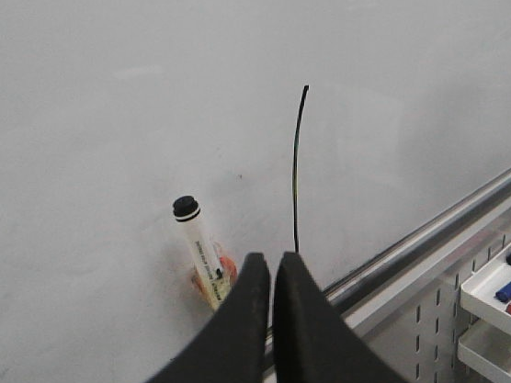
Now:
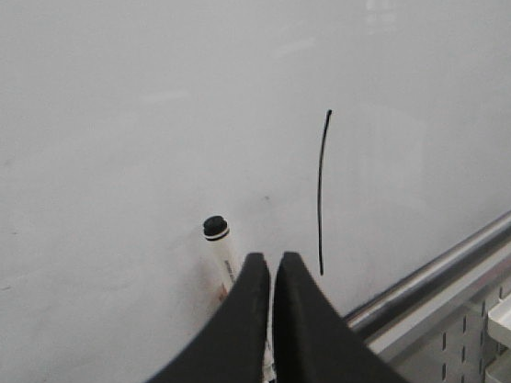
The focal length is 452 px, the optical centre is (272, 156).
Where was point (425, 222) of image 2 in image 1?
[400, 198]
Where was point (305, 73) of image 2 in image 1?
[279, 46]
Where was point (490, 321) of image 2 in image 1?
[463, 293]
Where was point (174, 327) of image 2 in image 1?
[144, 310]
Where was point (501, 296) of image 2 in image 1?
[474, 268]
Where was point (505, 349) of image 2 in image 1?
[477, 319]
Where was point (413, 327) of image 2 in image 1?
[387, 301]
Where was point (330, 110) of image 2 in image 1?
[307, 86]
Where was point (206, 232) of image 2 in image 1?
[176, 213]
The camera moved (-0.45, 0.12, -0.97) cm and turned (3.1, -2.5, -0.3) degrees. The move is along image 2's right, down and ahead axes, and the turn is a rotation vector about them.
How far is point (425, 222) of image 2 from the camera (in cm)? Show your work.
Same point in image 1: (400, 198)
Lens distortion: small
Corrected for the turn = (400, 198) rotated by (-3.1, 2.5, 0.3) degrees = (422, 224)
Disparity in x = 422 − 425 = -3 px, too small to triangulate
Depth ≈ 42.9 cm
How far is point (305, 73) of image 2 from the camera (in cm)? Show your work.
Same point in image 1: (279, 46)
Lens distortion: small
Corrected for the turn = (279, 46) rotated by (-3.1, 2.5, 0.3) degrees = (299, 72)
Disparity in x = 299 − 305 = -6 px, too small to triangulate
Depth ≈ 31.0 cm
